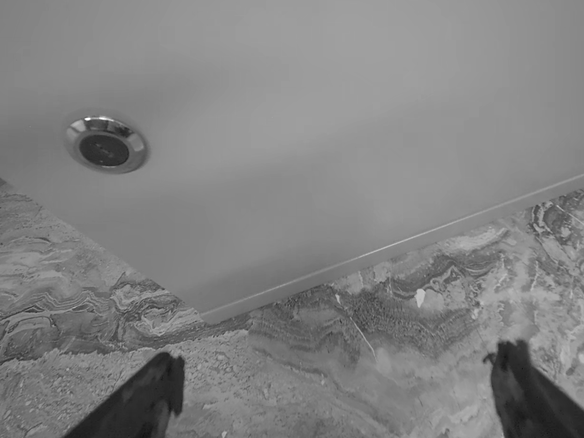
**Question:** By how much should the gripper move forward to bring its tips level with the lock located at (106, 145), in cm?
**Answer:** 6 cm

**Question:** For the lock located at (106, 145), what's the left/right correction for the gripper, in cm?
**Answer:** Left by 8 cm

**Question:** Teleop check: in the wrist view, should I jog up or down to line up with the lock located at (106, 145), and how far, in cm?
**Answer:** Up by 5 cm

